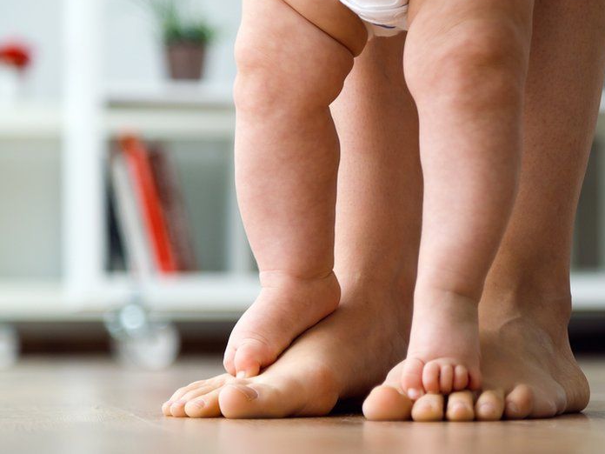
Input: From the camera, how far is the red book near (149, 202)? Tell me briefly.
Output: Around 3.67 meters.
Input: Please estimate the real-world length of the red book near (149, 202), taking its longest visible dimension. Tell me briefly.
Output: Probably 0.29 meters.
